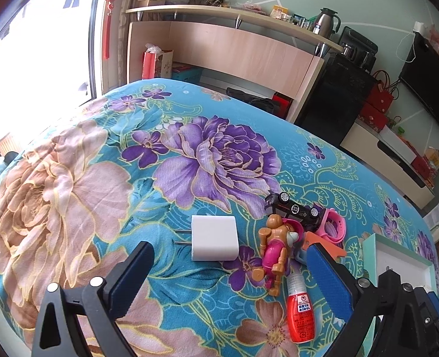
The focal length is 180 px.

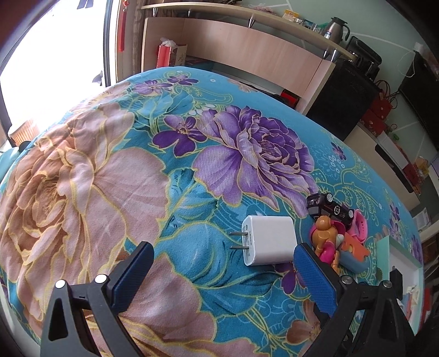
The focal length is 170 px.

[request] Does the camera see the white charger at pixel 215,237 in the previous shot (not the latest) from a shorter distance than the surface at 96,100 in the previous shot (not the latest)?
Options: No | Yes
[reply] Yes
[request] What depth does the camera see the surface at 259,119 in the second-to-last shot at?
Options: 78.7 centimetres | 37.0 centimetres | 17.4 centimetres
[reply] 37.0 centimetres
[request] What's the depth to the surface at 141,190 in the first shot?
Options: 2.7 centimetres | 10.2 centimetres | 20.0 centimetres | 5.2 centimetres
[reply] 20.0 centimetres
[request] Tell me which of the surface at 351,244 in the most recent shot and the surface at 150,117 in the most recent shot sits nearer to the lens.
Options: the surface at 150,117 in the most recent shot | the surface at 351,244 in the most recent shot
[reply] the surface at 351,244 in the most recent shot
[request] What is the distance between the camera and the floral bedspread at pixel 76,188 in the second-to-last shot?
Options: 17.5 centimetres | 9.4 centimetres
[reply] 17.5 centimetres
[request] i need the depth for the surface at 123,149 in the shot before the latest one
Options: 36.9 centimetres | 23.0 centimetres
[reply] 23.0 centimetres
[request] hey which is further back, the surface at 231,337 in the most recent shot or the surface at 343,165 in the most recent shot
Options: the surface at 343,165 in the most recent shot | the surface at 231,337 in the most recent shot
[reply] the surface at 343,165 in the most recent shot
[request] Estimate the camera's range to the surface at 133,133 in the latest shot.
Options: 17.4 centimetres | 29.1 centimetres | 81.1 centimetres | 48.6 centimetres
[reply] 17.4 centimetres
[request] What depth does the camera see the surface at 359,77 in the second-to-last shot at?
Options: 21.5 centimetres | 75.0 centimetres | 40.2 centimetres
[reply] 75.0 centimetres
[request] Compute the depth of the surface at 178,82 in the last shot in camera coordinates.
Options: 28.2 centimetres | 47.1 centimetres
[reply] 28.2 centimetres
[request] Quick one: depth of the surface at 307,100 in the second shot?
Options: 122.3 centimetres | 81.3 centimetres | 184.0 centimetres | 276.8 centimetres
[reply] 81.3 centimetres
